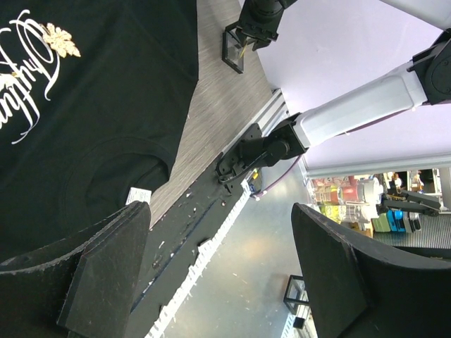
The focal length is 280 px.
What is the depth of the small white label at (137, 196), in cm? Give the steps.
Actual span: about 2.9 cm
Endpoints: (128, 196), (151, 196)
Span in pixels = 151 - 128 = 23 px
Distance from the camera = focal length * actual span / span in pixels = 280 * 2.9 / 23 = 35.3 cm
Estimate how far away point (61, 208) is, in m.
0.298
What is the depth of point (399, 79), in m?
0.387
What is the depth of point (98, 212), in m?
0.332
